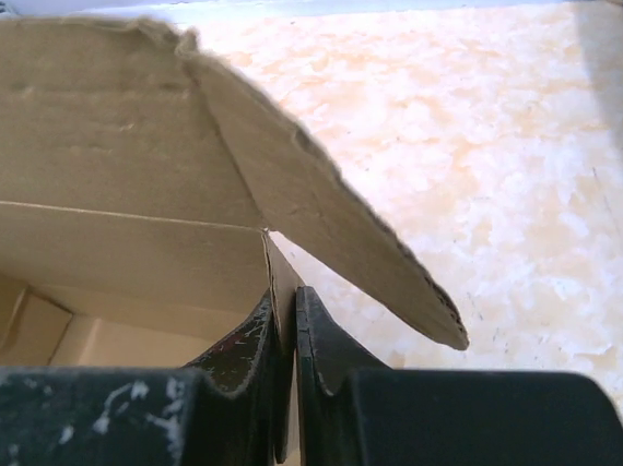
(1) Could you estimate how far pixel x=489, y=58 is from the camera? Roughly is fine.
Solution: Around 46 centimeters.
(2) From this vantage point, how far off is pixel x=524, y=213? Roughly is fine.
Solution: Around 36 centimeters.
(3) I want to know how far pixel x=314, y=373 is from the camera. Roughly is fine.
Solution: Around 8 centimeters.
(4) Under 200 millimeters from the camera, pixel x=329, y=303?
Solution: No.
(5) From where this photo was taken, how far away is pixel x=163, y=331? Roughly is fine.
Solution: Around 31 centimeters.
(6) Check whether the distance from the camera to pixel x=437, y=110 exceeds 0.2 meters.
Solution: Yes.
